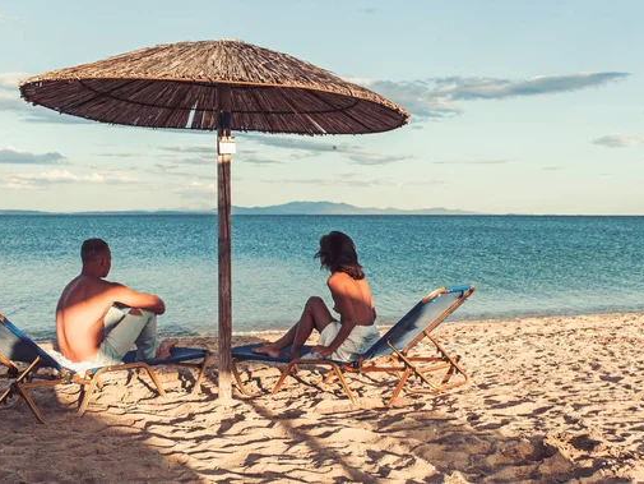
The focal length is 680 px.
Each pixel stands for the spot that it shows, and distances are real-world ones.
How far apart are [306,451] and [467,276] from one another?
1857 centimetres

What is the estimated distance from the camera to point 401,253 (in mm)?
34661

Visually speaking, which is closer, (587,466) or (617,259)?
(587,466)

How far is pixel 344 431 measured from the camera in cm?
389

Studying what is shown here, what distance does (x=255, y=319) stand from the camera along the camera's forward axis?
11873mm

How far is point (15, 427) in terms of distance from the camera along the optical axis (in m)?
4.04

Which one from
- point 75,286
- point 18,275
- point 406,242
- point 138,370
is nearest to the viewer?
point 75,286

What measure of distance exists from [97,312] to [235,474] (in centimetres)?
169

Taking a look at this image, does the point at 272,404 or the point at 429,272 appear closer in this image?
the point at 272,404

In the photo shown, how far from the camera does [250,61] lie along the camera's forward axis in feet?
12.5

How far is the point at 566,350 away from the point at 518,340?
3.18 feet

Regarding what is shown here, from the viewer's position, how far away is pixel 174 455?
139 inches

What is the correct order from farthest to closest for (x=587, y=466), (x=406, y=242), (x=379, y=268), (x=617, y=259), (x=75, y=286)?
(x=406, y=242) → (x=617, y=259) → (x=379, y=268) → (x=75, y=286) → (x=587, y=466)

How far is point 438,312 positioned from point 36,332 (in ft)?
26.0

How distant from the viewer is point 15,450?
11.8 feet

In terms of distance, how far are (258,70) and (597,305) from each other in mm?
12422

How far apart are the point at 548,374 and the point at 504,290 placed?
11689 mm

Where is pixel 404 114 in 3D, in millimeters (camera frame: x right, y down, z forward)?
(535, -823, 4368)

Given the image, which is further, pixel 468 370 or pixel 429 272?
pixel 429 272

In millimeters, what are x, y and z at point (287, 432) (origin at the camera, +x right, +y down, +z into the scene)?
(-201, 1110, 3948)

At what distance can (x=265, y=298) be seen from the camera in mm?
14717

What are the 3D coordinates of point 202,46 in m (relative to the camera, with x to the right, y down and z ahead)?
(-0.71, -1.16, 4.01)

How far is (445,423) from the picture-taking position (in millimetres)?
4108
